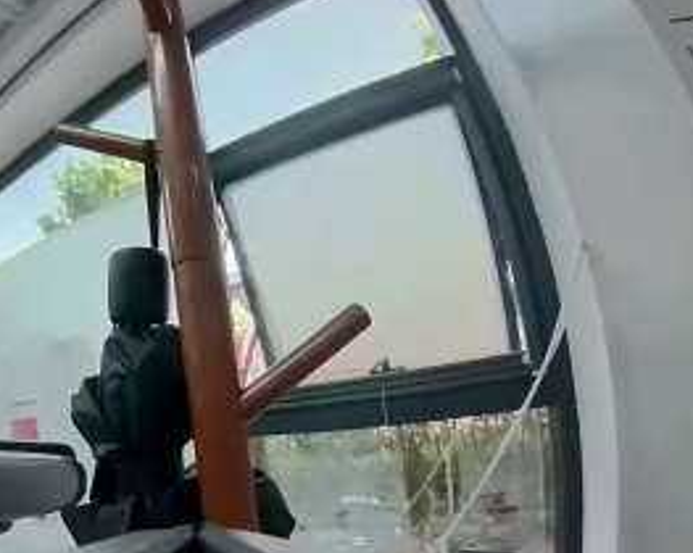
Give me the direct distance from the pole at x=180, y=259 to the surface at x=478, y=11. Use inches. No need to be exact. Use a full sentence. The pole at x=180, y=259 and the surface at x=478, y=11 sit about 38 inches from each other.
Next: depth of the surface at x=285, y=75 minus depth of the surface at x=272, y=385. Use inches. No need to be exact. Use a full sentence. Compared with the surface at x=272, y=385, the surface at x=285, y=75 is farther from the lens by 46 inches.
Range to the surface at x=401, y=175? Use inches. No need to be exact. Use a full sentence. Seen from the camera, the surface at x=401, y=175 lies at a depth of 49 inches.
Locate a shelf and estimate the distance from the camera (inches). This image doesn't seem to have a shelf in it.
